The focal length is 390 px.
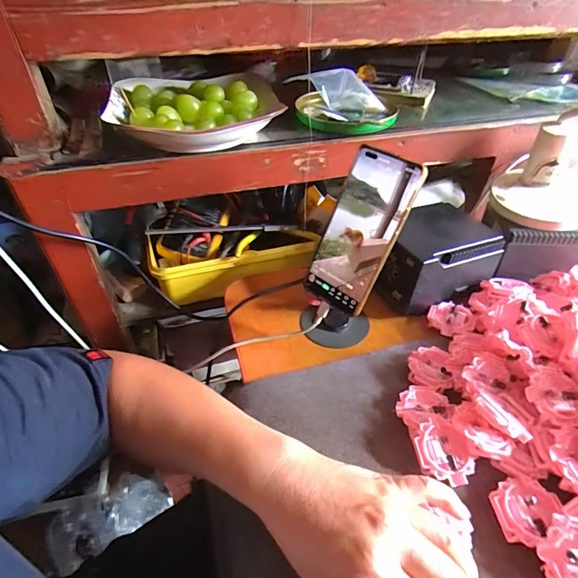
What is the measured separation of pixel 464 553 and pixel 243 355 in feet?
0.904

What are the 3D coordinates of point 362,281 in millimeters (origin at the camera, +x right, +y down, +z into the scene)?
(76, -7, 403)

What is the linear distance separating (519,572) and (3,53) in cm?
58.3

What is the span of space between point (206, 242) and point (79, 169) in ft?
0.697

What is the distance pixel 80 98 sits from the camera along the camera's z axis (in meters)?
0.520

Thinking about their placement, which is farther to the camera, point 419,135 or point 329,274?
point 419,135

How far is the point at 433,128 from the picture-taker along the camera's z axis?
19.72 inches

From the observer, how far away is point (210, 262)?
21.62 inches

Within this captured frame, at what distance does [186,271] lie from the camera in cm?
54.3

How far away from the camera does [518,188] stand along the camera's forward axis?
1.769 feet

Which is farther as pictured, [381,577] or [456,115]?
[456,115]

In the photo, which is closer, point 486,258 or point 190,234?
point 486,258

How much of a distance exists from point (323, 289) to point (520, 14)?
39.7 centimetres

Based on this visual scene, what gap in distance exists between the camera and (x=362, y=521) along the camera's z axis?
0.247 metres

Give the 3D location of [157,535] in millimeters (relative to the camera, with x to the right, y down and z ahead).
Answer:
(-160, 299, 475)

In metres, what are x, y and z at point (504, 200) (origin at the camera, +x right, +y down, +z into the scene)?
(0.289, -0.118, 0.524)

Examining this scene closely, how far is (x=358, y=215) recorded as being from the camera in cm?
40.3

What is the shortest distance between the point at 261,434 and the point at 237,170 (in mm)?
288

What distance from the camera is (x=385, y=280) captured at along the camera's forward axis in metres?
0.484

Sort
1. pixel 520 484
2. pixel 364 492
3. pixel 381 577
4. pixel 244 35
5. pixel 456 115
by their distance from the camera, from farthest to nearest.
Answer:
pixel 456 115 → pixel 244 35 → pixel 520 484 → pixel 364 492 → pixel 381 577

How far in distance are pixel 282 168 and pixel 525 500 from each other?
398mm

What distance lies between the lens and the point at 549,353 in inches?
15.38

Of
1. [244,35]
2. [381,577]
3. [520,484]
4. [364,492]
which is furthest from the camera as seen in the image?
[244,35]
